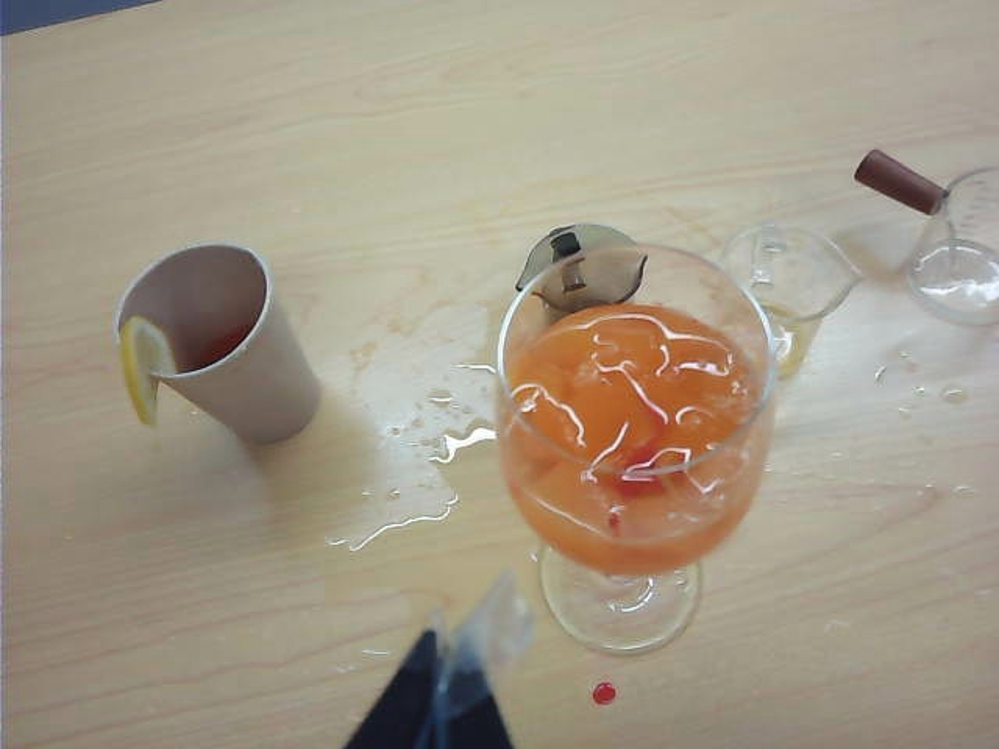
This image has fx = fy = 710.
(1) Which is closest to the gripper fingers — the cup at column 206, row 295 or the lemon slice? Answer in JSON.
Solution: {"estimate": "lemon slice"}
